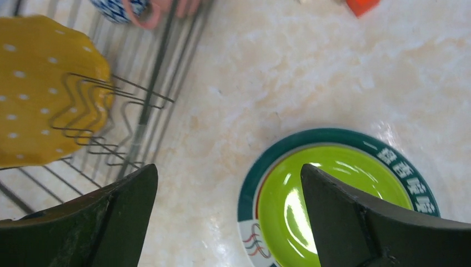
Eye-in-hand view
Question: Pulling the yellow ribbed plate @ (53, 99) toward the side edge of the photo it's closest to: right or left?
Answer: left

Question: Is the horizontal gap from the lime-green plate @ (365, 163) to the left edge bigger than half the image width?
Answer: yes

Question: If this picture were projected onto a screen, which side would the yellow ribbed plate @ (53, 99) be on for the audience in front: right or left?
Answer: left

